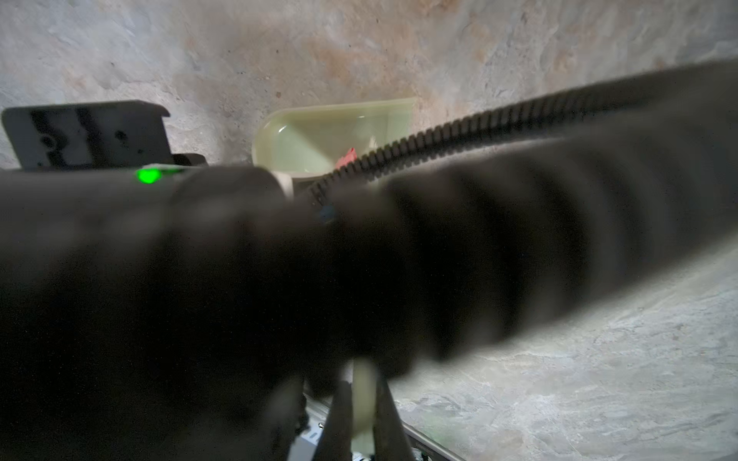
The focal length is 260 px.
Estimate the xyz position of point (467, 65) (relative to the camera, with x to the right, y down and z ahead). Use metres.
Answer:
(0.074, -0.114, 0.172)

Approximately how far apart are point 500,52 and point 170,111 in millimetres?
244

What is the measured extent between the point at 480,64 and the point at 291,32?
0.419 ft

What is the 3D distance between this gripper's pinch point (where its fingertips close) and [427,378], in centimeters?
24.7

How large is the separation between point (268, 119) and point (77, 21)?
0.475 ft

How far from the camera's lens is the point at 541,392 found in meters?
0.294

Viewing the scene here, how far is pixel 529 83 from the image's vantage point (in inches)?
6.75

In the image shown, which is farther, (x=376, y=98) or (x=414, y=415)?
(x=414, y=415)

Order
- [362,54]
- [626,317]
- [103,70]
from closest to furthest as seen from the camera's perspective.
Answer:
[362,54]
[103,70]
[626,317]

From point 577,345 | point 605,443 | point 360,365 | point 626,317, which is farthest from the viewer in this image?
point 605,443

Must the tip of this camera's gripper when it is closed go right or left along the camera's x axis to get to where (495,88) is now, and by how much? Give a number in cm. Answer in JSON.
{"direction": "right", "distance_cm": 9.5}

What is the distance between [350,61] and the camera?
17.8cm

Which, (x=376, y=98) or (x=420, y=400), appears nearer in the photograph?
(x=376, y=98)

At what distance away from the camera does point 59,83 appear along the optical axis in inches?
8.15

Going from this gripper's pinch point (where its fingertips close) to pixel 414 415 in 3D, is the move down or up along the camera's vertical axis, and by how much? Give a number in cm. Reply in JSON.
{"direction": "down", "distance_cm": 15.3}

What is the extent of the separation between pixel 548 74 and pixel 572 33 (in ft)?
0.068

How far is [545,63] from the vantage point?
0.166 metres

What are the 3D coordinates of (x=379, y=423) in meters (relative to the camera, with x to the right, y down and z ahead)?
(0.007, 0.045, 0.072)

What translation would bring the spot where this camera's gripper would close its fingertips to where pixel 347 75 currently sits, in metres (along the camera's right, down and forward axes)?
(-0.005, -0.165, 0.087)

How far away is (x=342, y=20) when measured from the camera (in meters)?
0.169

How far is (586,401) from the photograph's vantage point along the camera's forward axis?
0.291 metres

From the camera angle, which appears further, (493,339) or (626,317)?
(626,317)

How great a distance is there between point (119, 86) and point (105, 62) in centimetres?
1.5

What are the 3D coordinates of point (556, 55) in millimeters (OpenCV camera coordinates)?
(127, -114, 164)

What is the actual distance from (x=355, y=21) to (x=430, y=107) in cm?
7.1

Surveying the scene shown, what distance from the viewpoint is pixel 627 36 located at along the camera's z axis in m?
0.156

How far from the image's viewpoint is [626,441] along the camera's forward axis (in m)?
0.312
